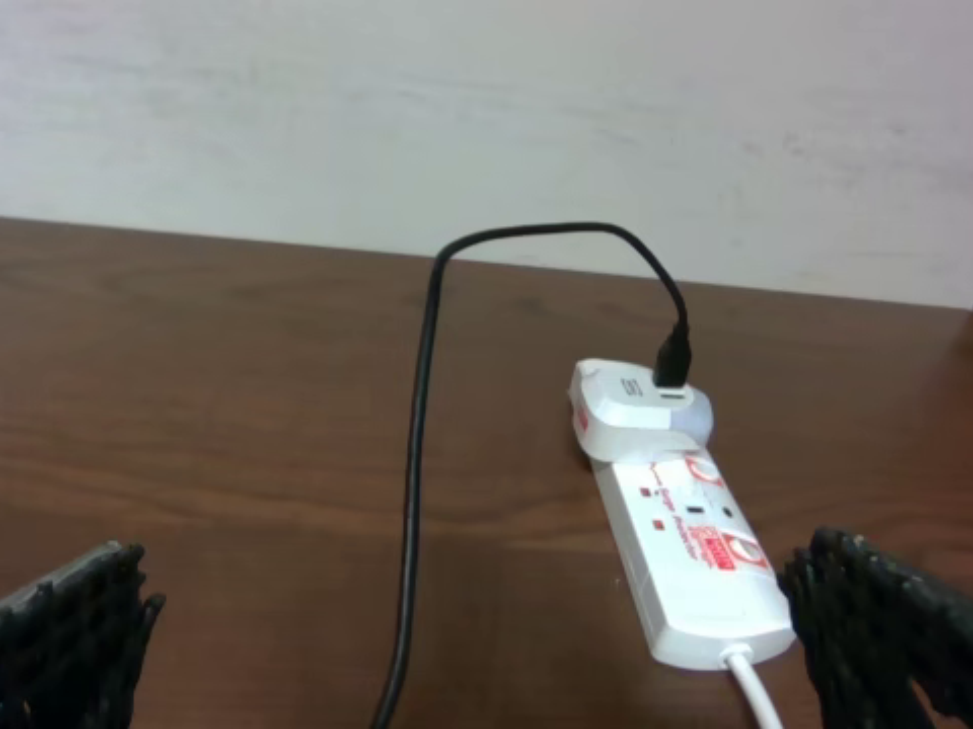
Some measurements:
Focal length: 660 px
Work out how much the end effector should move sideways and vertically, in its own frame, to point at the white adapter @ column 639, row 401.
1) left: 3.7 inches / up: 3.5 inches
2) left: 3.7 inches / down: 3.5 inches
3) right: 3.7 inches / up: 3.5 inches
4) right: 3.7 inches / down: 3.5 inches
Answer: 4
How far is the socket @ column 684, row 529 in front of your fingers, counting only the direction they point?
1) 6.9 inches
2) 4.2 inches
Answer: 1
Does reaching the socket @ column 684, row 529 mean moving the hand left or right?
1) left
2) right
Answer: 2
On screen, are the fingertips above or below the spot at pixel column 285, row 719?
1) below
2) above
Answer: 2
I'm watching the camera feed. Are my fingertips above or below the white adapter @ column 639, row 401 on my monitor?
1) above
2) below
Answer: 2
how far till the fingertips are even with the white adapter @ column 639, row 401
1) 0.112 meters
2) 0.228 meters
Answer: 2
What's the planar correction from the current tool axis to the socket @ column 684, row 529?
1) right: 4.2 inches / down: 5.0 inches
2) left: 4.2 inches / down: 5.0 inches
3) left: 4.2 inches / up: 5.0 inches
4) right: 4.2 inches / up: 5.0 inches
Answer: 1
